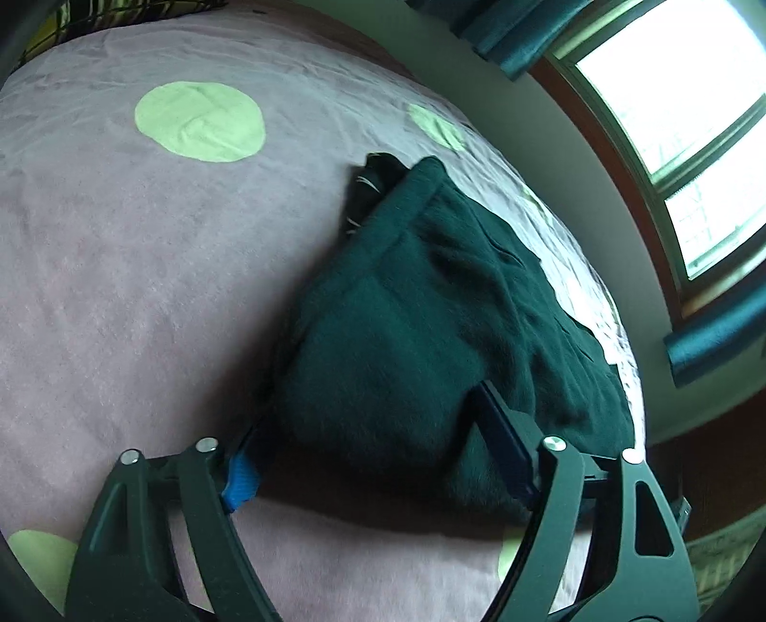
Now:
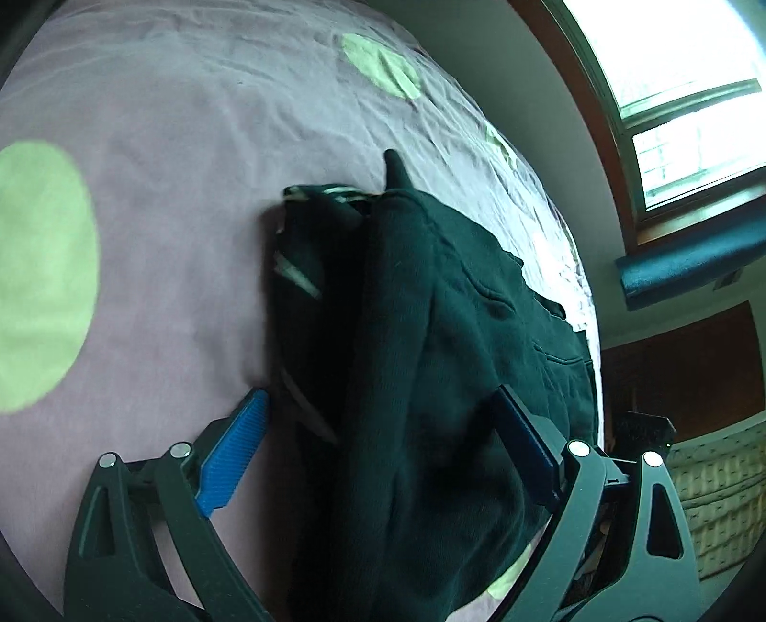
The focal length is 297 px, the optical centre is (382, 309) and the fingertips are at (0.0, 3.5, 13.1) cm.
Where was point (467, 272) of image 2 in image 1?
[477, 223]
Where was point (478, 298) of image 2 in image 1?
[484, 245]
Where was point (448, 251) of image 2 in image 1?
[453, 200]
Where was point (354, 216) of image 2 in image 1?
[399, 169]
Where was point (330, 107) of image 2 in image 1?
[397, 139]
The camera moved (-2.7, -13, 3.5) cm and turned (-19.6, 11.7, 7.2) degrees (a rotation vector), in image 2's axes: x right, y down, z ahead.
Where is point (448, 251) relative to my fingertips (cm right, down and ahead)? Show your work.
In image 1: (453, 200)
Lens distortion: too large to triangulate
Depth ≈ 13.9 cm
Right of the camera = (x − centre x) × depth ÷ focal length = (448 − 382) × 13.9 ÷ 297 = 3.1 cm
Down from the camera = (y − centre y) × depth ÷ focal length = (251 − 309) × 13.9 ÷ 297 = -2.7 cm
Offset = (right, down, depth) − fingertips = (3.1, -2.7, 13.9) − (0.0, 3.5, 13.1) = (3.1, -6.2, 0.8) cm
Would the fingertips close on that exact spot? no
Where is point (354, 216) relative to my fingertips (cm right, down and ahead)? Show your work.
In image 1: (399, 169)
Lens distortion: too large to triangulate
Depth ≈ 11.8 cm
Right of the camera ≈ -1.1 cm
Down from the camera ≈ -3.9 cm
Offset = (right, down, depth) − fingertips = (-1.1, -3.9, 11.8) − (0.0, 3.5, 13.1) = (-1.1, -7.4, -1.3) cm
Would the fingertips close on that exact spot? no
